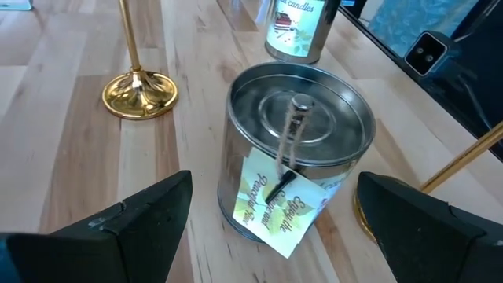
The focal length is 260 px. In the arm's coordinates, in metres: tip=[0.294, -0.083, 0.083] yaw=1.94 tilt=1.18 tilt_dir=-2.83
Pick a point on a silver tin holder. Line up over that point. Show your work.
Silver tin holder: at (299, 149)
Going straight down, the gripper lands at: (276, 188)
Offset right in the image ≈ 0.007 m
Offset up in the image ≈ 0.010 m
Image right, in the arm's axes = (cos(yaw), sin(yaw)) = (cos(1.94), sin(1.94)) = (-0.361, 0.933)
Image up, in the arm's axes = (-sin(yaw), cos(yaw)) = (-0.933, -0.361)
Move = offset right × image right + offset up × image up = 0.007 × (-0.361, 0.933) + 0.010 × (-0.933, -0.361) = (-0.012, 0.003) m
Target = tip + move = (0.294, -0.083) + (-0.012, 0.003) = (0.282, -0.080) m
Length of the move = √((-0.012)² + 0.003²) = 0.012 m
Lined up already (within 0.02 m)? 0.012 < 0.02, so yes
